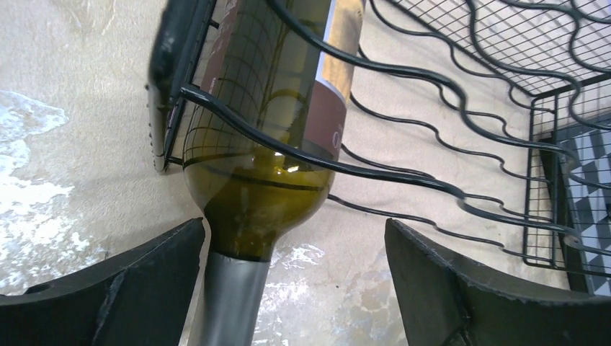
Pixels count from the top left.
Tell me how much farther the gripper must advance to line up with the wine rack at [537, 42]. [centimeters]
30.2 centimeters.
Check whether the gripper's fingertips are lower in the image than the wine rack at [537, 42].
Yes.
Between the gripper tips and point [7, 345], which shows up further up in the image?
The gripper tips.
